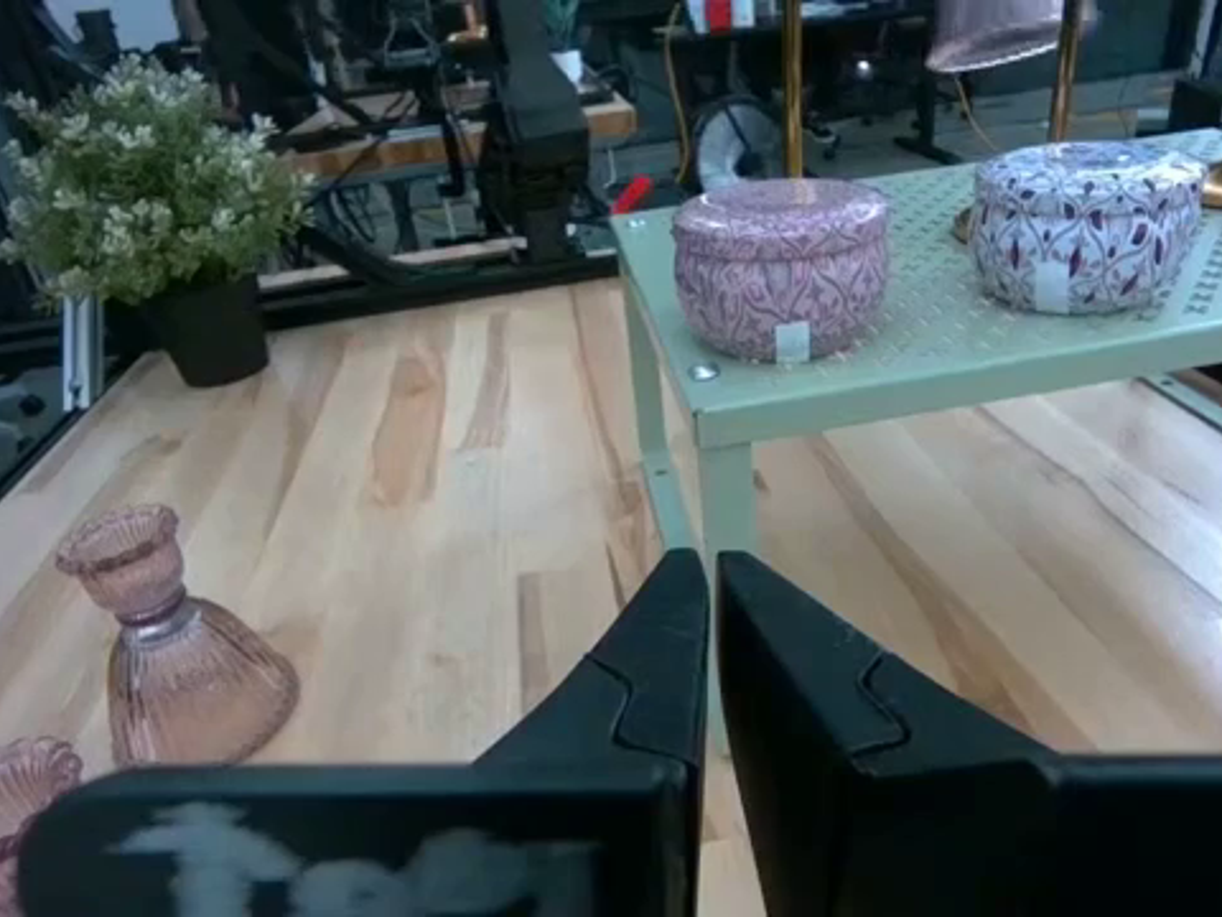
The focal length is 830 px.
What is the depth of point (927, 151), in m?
3.48
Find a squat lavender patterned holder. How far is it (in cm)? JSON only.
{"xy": [782, 240], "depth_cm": 21.5}
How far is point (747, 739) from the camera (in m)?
0.09
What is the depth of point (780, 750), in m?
0.08
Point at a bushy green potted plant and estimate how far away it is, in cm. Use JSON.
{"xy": [154, 205], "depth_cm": 51.6}
